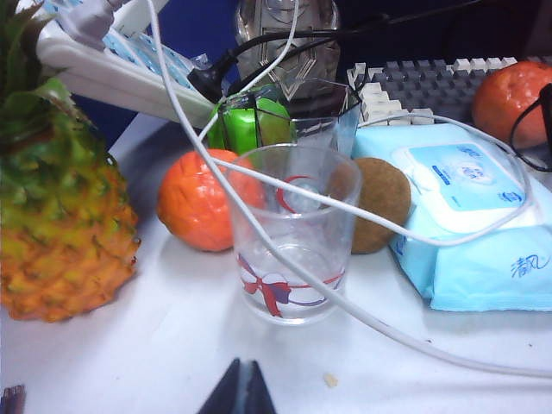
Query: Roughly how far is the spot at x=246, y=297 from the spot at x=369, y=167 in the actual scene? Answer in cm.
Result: ~12.3 cm.
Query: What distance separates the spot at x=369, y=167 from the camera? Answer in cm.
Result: ~27.2 cm.
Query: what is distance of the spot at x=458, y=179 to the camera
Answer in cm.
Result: ~30.1 cm.
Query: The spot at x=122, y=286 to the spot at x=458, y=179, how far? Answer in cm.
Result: ~26.2 cm.
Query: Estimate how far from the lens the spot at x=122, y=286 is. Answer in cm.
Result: ~28.2 cm.
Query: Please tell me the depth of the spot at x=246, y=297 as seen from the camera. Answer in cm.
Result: ~25.9 cm.
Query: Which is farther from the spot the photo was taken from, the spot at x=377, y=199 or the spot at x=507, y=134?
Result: The spot at x=507, y=134.
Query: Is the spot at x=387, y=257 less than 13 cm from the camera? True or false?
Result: False.
